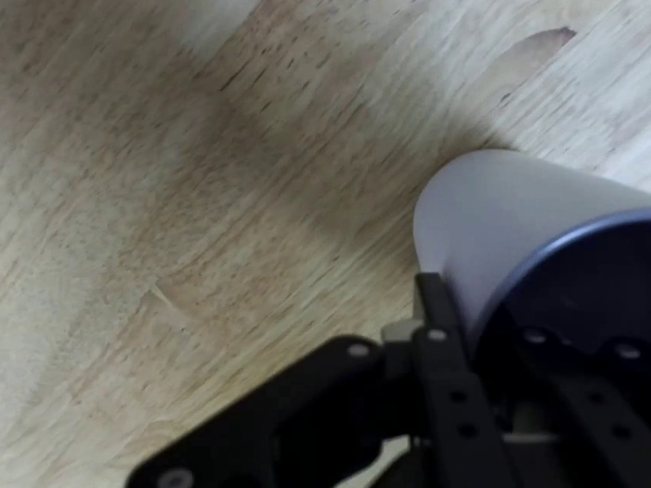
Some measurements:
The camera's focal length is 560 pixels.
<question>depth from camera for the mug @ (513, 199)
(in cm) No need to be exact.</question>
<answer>16 cm</answer>
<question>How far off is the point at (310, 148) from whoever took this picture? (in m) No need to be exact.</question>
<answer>0.26 m</answer>
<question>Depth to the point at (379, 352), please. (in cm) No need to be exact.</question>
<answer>12 cm</answer>
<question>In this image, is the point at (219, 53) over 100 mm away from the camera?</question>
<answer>Yes</answer>
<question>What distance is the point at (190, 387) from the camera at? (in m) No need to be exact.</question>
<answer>0.31 m</answer>
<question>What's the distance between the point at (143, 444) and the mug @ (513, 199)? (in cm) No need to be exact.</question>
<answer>26 cm</answer>
